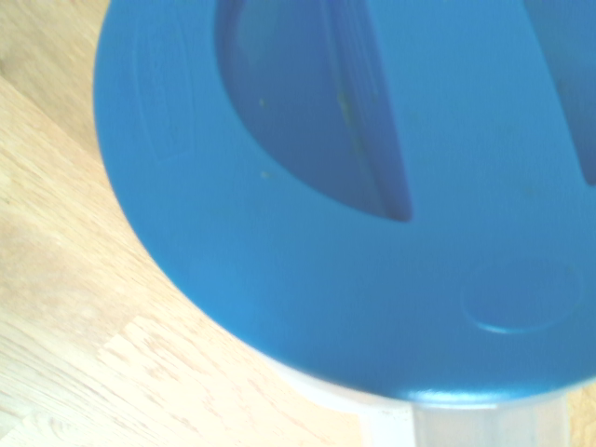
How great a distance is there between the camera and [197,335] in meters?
0.389

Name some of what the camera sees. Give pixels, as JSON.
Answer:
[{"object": "blue lid", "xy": [354, 186]}]

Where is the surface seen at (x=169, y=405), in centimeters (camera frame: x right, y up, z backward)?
(-9.3, -13.3, -40.7)

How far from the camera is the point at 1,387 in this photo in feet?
1.172

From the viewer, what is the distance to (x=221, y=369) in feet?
1.341

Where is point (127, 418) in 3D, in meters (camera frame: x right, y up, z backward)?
(-0.120, -0.140, -0.399)

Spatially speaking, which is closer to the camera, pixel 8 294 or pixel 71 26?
pixel 71 26

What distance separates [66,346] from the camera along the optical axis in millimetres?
359

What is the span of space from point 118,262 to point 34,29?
138 mm

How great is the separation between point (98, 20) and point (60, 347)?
20.1cm

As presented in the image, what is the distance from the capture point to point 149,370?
1.273ft

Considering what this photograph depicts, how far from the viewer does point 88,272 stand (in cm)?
34.2

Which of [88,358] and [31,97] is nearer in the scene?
[31,97]

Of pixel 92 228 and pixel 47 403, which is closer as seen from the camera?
pixel 92 228

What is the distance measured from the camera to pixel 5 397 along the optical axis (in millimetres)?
361

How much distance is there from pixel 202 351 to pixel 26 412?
11.7 centimetres

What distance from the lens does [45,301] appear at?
341 millimetres

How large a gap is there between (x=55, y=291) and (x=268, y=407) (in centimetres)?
19.0
